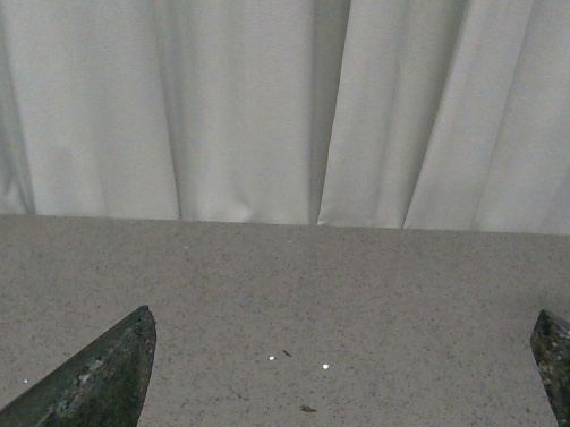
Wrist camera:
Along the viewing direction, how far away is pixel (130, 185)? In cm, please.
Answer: roughly 61.8 cm
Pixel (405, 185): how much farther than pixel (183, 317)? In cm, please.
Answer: roughly 15.4 cm
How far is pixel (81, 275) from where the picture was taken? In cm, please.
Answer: roughly 53.4 cm
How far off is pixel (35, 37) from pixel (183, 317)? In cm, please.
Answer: roughly 35.1 cm
